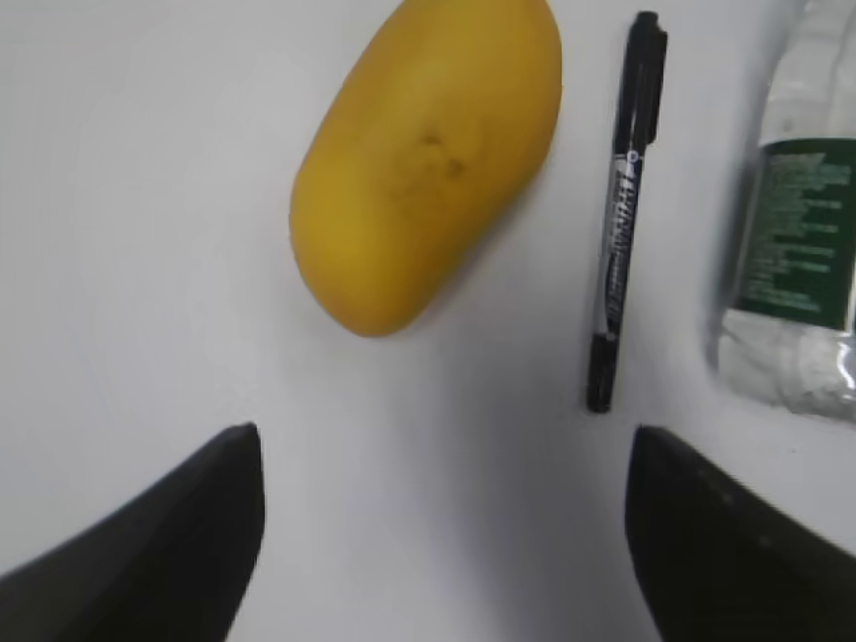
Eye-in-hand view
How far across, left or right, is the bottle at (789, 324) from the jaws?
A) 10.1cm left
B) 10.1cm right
B
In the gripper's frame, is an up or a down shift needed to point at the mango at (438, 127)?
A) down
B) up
B
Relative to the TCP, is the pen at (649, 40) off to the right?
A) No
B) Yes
B
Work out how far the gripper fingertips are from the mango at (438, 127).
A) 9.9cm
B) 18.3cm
A
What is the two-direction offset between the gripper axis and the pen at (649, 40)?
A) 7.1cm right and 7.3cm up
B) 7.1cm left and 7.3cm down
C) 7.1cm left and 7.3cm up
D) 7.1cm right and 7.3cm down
A
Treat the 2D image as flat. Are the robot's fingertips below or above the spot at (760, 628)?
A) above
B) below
A
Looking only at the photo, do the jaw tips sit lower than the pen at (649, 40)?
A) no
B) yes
B
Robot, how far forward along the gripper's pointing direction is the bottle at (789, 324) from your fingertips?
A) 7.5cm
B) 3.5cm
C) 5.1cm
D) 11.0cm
A
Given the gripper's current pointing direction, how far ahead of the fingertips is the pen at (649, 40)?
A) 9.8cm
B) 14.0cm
B
